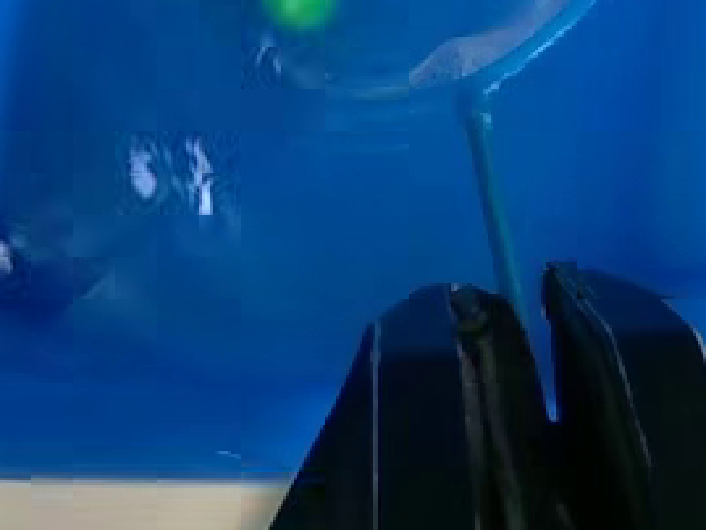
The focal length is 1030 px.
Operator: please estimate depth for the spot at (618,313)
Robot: From the look of it, the spot at (618,313) is 7.5 cm from the camera.
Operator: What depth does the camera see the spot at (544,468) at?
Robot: The camera sees the spot at (544,468) at a depth of 6.8 cm.
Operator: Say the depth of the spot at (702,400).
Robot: Along the camera's viewing axis, the spot at (702,400) is 6.7 cm out.
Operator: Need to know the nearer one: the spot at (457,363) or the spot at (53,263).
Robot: Checking the spot at (457,363) against the spot at (53,263), the one with less depth is the spot at (457,363).
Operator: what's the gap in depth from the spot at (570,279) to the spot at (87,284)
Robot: The depth of the spot at (87,284) exceeds that of the spot at (570,279) by 8.6 cm.
